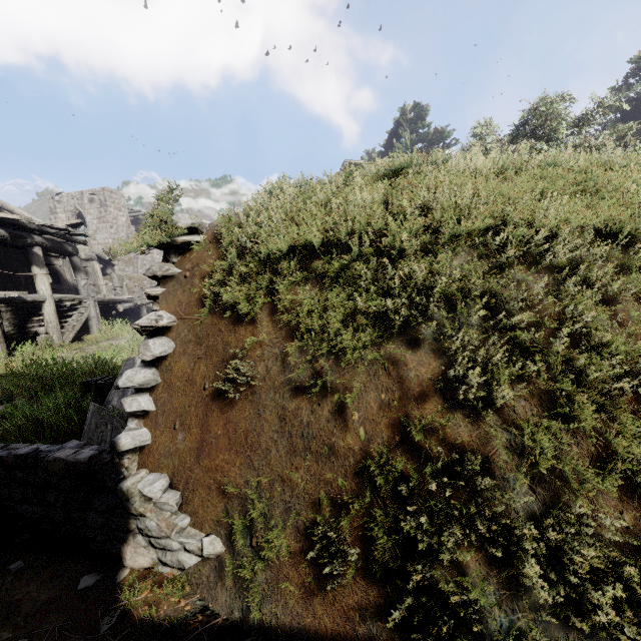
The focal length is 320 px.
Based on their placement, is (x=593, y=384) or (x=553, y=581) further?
(x=593, y=384)

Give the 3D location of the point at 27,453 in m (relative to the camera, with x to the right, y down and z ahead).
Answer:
(-2.66, 1.20, 2.91)

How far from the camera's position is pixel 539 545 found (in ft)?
5.35

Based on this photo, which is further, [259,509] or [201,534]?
[201,534]

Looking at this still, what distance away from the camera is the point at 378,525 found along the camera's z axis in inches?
76.2

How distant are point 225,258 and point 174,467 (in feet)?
6.40

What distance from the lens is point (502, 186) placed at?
2717mm

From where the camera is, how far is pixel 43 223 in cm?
1187

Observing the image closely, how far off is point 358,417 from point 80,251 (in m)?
21.2

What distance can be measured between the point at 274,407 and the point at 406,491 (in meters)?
1.10

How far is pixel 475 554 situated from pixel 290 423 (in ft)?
4.42

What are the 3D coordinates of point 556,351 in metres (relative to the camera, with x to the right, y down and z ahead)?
(1.47, 0.19, 2.00)

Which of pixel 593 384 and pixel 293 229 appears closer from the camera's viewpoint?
pixel 593 384

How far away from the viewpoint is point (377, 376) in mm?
2256

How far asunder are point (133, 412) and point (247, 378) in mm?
1332

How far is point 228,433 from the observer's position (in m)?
2.64

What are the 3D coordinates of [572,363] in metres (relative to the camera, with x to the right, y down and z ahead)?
(1.49, 0.25, 1.90)

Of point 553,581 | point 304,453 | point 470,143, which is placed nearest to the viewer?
point 553,581

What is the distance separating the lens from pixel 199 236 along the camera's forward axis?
10.8 ft

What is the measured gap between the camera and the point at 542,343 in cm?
207

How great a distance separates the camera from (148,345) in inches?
117

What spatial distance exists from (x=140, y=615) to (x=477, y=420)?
8.80 feet

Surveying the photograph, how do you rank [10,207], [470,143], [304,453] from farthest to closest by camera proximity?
1. [10,207]
2. [470,143]
3. [304,453]
